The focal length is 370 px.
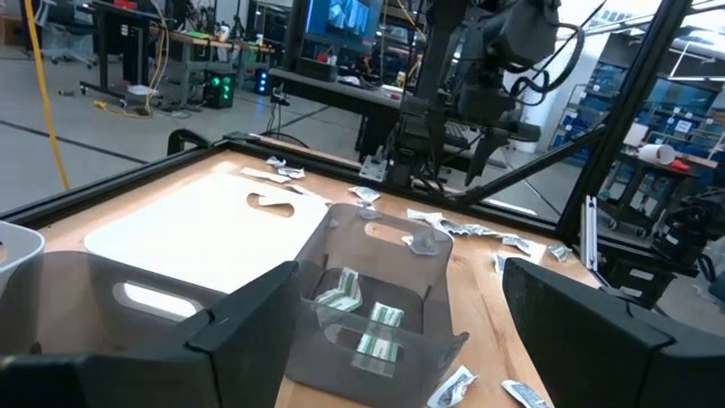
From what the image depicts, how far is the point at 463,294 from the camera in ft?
1.50

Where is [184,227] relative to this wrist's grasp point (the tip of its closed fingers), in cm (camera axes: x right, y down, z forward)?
(-16.7, -0.2, 20.7)

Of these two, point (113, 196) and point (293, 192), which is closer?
point (113, 196)

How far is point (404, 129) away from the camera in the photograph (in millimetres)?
685

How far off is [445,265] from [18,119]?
11.377ft

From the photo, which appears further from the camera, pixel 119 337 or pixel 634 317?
pixel 119 337

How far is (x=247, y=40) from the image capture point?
14.095ft

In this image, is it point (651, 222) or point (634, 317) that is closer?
point (634, 317)

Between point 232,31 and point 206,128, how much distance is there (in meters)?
1.52

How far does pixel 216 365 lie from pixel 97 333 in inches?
10.38

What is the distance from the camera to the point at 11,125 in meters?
2.54

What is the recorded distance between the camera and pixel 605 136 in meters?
0.67

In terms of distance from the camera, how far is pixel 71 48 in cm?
411.4

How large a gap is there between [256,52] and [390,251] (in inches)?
188.27

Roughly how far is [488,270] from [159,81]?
4.19 meters

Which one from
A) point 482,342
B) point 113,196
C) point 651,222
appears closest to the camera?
point 482,342

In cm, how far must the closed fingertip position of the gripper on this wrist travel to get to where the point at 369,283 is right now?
32.7

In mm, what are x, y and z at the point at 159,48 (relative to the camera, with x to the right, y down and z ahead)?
(-2077, -1604, 3654)

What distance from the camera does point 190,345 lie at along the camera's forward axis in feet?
0.20

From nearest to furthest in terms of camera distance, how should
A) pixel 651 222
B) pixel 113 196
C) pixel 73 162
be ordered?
pixel 113 196 → pixel 73 162 → pixel 651 222

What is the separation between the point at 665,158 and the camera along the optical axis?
8.931 ft

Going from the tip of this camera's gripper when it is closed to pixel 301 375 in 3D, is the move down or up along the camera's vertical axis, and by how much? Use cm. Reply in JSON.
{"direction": "down", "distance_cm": 10.5}

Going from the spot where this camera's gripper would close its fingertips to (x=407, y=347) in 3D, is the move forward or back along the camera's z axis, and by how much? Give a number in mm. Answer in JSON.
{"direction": "forward", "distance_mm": 128}

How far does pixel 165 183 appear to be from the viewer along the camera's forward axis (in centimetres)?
53.0

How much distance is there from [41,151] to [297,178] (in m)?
2.52

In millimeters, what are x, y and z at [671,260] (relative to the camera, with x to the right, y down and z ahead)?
(567, 97, 673)

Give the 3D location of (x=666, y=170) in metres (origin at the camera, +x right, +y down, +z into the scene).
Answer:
(2.353, -0.290, 2.835)
